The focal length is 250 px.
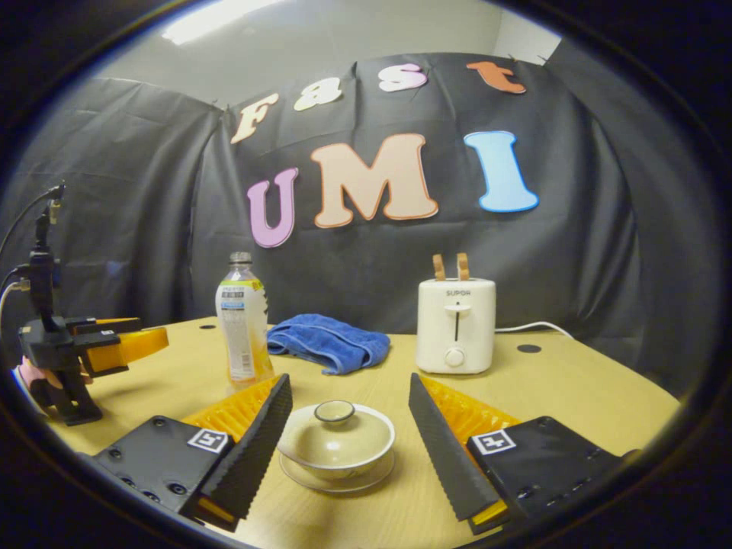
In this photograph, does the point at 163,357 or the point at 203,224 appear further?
the point at 203,224

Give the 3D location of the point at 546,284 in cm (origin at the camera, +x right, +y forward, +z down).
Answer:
(49.6, 53.8, 2.9)

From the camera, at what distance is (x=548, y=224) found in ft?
1.717

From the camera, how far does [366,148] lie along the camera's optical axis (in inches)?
27.29

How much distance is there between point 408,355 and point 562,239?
0.546 meters

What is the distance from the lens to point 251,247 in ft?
2.907

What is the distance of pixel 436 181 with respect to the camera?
64.9cm

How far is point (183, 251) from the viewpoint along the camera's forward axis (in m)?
0.828

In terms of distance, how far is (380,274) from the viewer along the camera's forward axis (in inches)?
28.73

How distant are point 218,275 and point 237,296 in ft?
2.459

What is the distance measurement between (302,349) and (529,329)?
601 millimetres

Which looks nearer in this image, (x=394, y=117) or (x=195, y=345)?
(x=195, y=345)

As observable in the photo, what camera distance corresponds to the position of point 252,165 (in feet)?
2.861

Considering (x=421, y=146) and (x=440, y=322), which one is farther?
(x=421, y=146)

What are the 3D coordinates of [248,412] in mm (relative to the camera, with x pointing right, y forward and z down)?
(-56, 90, 76)

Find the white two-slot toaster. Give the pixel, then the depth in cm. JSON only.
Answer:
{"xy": [456, 325], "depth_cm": 35.8}

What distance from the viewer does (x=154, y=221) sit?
710 mm

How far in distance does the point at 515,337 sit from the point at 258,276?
0.901 m
